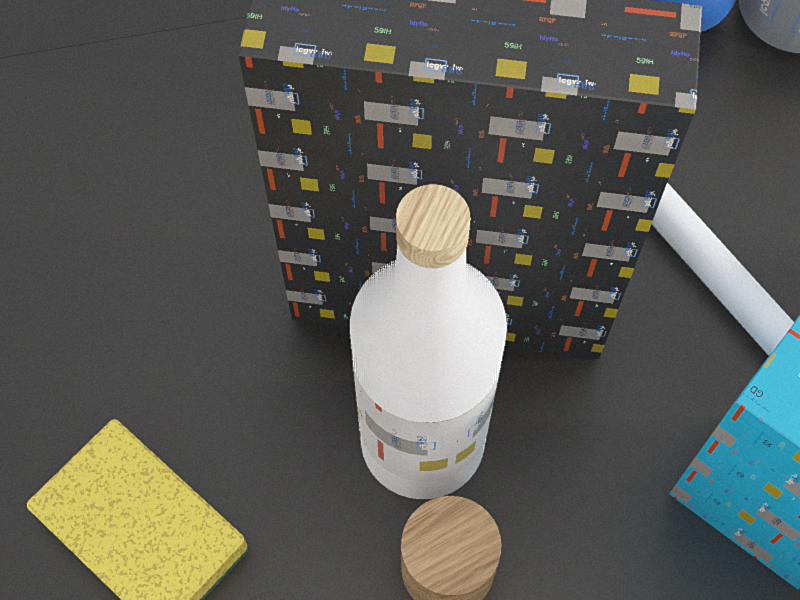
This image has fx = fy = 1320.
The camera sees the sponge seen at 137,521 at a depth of 762 mm.
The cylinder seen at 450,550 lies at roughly 725 mm from the camera.
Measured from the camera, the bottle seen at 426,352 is 604 mm away.
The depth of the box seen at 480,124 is 592 mm.
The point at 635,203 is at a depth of 639 mm.
